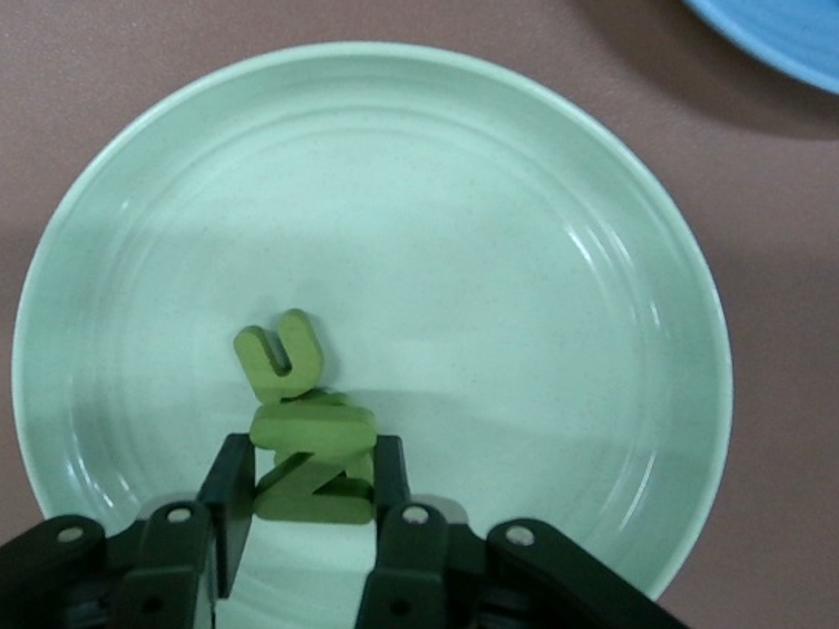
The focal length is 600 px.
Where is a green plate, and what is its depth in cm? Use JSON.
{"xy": [504, 285], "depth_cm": 17.8}
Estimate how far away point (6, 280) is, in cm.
19.4
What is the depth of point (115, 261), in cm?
17.9
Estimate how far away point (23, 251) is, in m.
0.191
